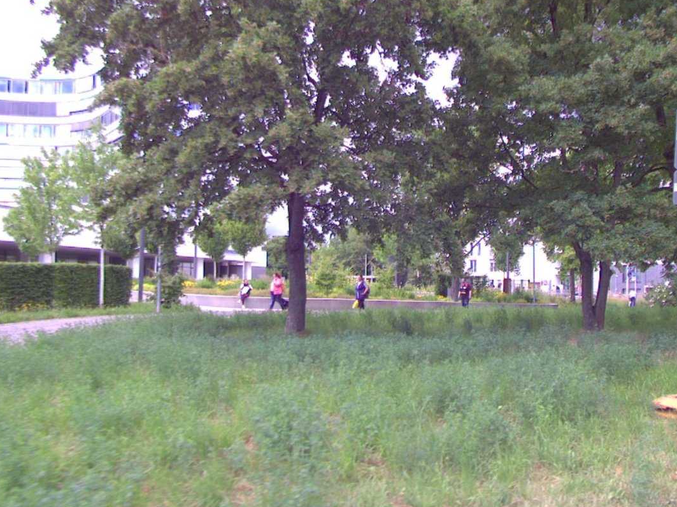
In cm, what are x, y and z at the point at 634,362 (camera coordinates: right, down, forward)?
(411, 145, 865)

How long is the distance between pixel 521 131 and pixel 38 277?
16238 mm

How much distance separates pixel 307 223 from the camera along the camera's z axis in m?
15.4

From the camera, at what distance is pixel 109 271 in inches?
946

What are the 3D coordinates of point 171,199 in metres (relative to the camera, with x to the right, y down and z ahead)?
(-2.52, -0.79, 9.62)

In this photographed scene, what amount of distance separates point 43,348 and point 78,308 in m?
12.3

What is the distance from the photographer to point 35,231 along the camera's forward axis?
26403 mm

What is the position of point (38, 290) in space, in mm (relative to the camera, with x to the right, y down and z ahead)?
(-9909, 1182, 21109)

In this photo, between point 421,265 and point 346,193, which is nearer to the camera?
point 346,193

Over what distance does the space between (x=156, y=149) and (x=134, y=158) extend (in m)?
0.92

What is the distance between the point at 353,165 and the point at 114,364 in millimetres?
4533

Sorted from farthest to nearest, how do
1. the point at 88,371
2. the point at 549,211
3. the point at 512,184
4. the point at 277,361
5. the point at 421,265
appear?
the point at 512,184 → the point at 549,211 → the point at 421,265 → the point at 277,361 → the point at 88,371

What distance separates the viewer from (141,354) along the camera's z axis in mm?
8084

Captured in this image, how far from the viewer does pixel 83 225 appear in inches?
897

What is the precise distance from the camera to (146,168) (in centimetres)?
1098

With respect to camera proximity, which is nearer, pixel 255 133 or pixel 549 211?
pixel 255 133

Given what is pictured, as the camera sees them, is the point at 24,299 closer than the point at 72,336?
No

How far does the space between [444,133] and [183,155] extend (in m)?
7.43

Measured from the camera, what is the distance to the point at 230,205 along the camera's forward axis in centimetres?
845

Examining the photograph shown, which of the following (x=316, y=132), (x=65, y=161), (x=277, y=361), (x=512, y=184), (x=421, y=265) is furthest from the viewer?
(x=65, y=161)

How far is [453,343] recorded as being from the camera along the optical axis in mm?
8880

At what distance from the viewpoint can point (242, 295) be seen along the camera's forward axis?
27.1m

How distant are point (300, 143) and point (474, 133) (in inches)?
254
